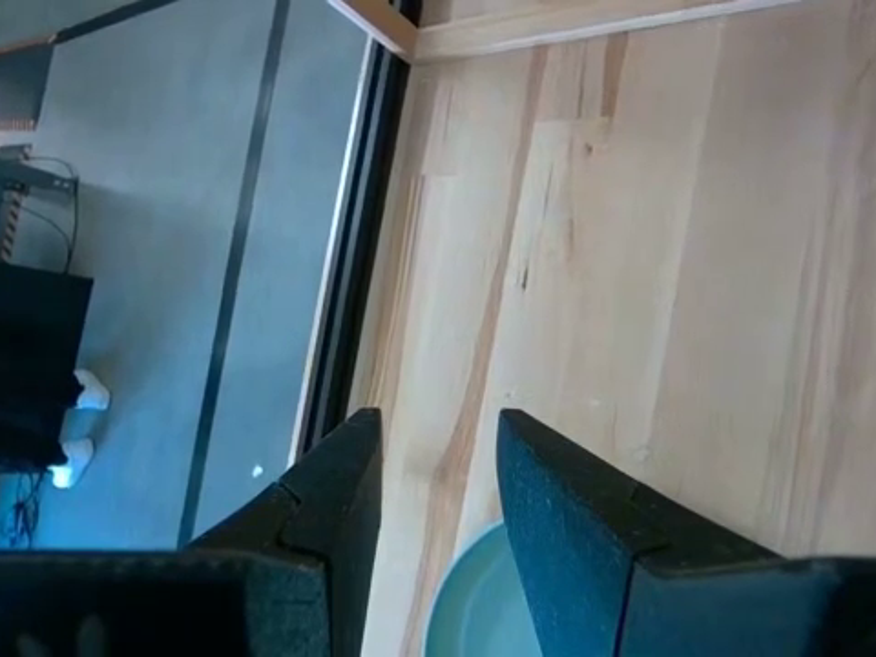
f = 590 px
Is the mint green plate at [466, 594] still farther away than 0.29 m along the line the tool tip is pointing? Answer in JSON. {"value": false}
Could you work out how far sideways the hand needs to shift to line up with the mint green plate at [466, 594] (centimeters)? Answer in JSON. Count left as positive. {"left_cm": -2.8}
